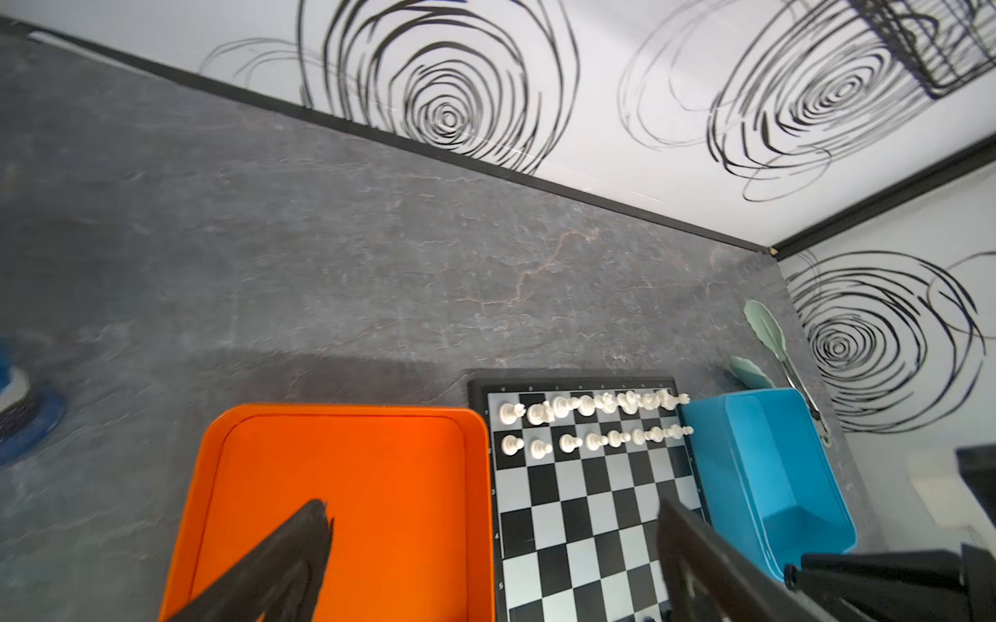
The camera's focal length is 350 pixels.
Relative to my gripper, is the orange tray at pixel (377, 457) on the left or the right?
Left.
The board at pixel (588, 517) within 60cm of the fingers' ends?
Yes.
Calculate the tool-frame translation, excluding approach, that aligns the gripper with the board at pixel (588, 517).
Right 9.1cm, down 22.1cm.
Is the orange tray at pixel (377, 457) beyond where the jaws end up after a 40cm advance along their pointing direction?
No.
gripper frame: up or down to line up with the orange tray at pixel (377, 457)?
Down.
